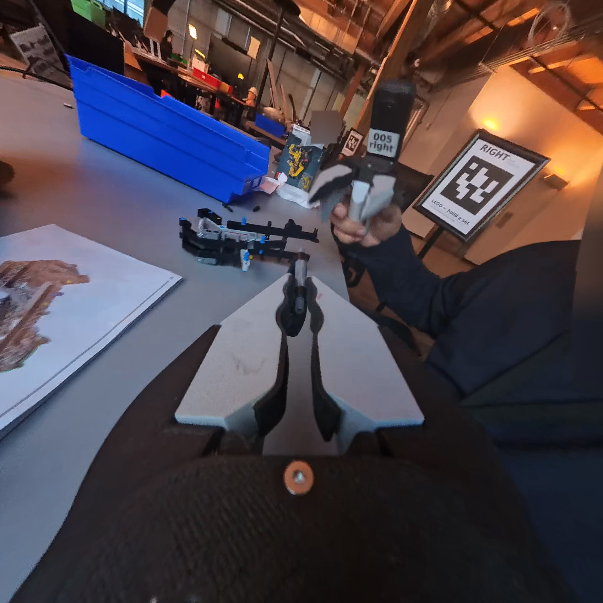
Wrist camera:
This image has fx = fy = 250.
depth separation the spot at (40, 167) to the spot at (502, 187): 51.8 cm
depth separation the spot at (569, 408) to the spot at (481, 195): 65.5 cm
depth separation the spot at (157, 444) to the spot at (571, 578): 10.6 cm
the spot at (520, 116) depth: 419.4 cm
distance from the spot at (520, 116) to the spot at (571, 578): 622.9 cm
